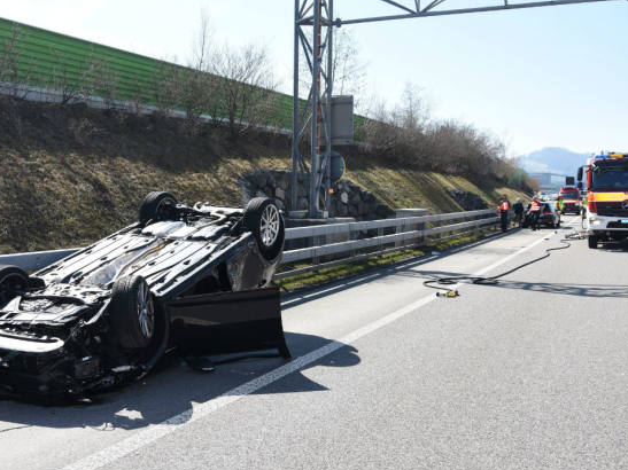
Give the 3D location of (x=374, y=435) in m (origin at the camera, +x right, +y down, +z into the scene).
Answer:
(0.40, 1.32, 4.07)

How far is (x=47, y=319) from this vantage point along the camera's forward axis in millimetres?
4765

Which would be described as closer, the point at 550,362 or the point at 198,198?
the point at 550,362

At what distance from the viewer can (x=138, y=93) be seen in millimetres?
19287

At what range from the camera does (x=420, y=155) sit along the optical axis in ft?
134

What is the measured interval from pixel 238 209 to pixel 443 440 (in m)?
4.34

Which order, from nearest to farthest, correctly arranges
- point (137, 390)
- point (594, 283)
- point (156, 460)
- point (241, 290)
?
point (156, 460), point (137, 390), point (241, 290), point (594, 283)

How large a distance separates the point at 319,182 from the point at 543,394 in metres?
11.6

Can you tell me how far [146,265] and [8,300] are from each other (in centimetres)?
123

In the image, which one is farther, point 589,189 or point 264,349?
point 589,189

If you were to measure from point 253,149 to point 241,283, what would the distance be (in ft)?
54.5

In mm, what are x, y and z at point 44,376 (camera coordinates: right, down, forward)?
(-1988, 1045, 4534)

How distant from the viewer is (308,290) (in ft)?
34.5

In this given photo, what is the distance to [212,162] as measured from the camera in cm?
1959

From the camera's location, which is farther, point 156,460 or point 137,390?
point 137,390

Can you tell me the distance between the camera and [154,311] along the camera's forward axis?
530cm

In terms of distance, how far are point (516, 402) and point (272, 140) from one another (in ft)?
69.0

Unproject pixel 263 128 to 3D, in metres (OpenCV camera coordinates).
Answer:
(-1.99, -4.17, 24.40)

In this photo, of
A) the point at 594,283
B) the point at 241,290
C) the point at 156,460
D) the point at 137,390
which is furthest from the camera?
the point at 594,283

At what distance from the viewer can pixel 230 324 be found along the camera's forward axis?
5.75 metres

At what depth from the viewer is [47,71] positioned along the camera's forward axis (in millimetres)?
16266

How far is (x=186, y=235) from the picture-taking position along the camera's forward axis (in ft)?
21.9

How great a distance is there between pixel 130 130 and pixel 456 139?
36.8 metres
